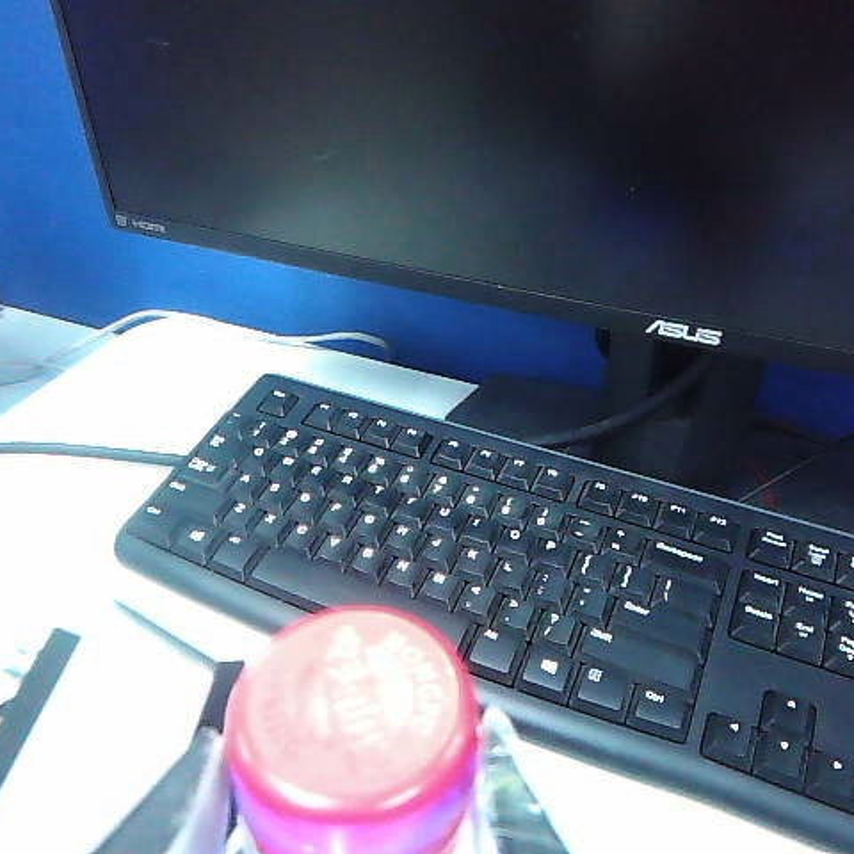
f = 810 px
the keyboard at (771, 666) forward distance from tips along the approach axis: 18.1 cm
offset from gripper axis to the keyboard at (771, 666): Right: 15.3 cm, down: 18.6 cm
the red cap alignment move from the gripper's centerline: Right: 0.1 cm, up: 0.5 cm
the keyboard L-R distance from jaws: Right: 15.3 cm
